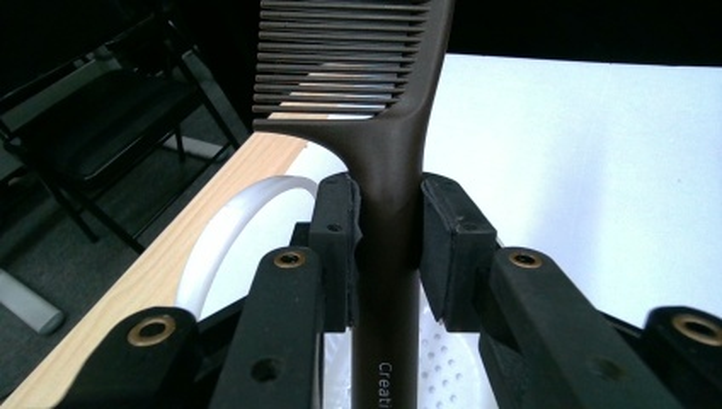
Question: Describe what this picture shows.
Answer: A black two-fingered gripper holds a dark brown comb upright over a white perforated plastic item on a white-topped table with a wooden edge, with a dark chair on the floor to the left.

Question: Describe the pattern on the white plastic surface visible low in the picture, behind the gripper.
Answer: It is dotted with rows of small round holes.

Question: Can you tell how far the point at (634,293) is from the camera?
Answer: ~0.217 m

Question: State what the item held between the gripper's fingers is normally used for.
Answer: It is used for combing and detangling hair.

